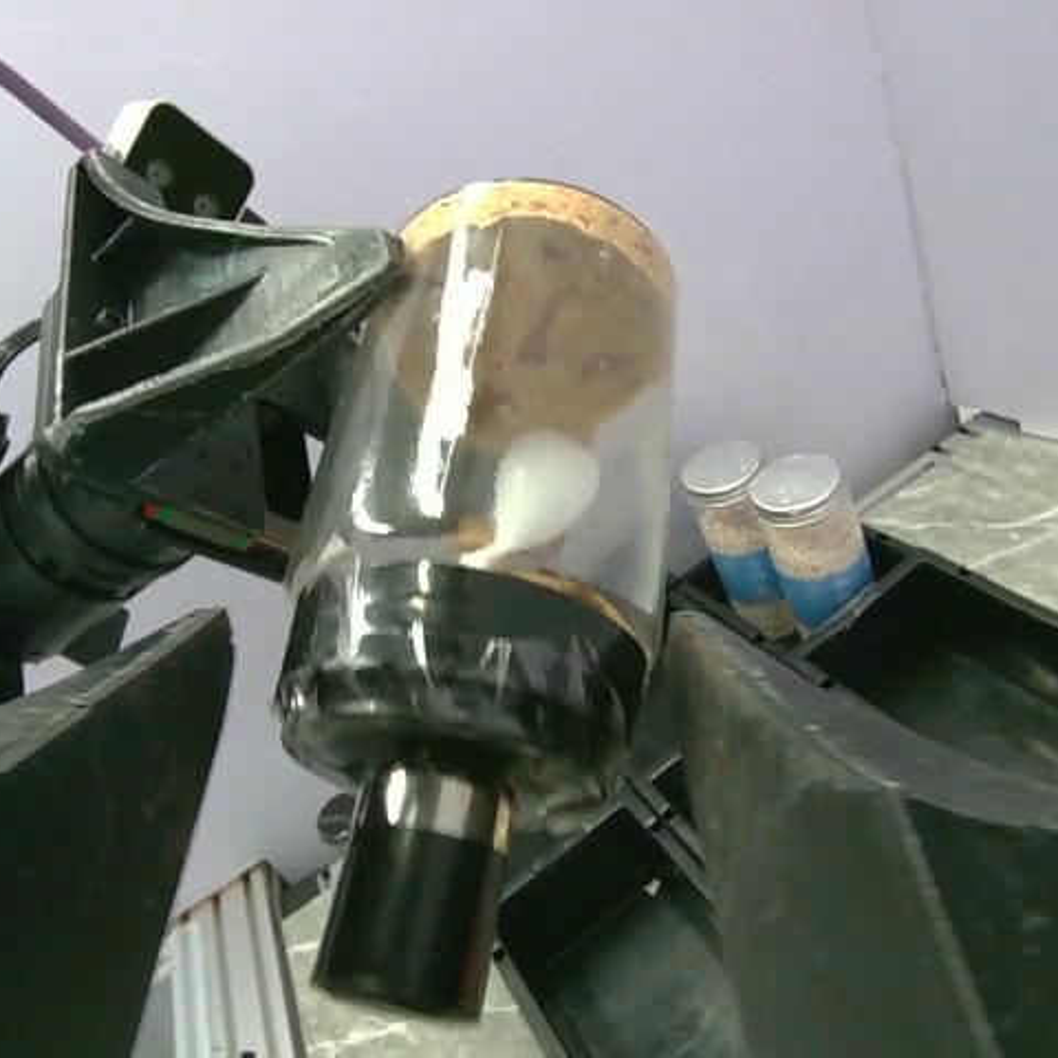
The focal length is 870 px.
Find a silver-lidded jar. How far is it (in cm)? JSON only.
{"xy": [803, 501], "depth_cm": 53.2}
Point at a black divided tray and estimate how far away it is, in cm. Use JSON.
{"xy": [975, 666], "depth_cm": 55.4}
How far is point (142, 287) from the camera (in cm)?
20.9
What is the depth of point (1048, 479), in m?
0.654
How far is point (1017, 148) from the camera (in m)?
0.573
